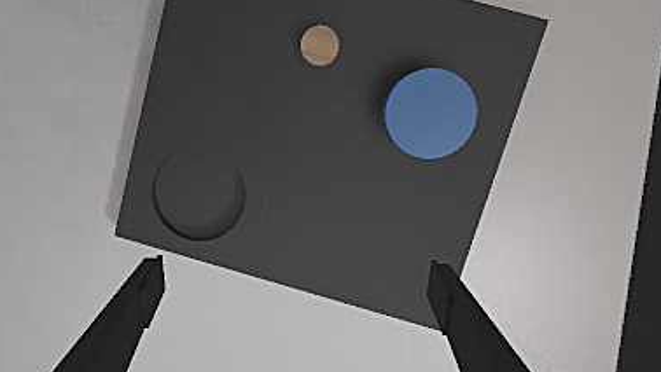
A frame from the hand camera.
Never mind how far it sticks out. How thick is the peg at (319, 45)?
17mm

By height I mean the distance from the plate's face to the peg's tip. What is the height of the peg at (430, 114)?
17mm

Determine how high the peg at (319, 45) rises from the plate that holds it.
6mm

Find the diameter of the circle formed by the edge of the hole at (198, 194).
47mm

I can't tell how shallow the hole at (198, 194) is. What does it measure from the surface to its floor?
6mm

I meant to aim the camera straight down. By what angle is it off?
9 deg

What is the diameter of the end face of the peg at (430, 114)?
38mm

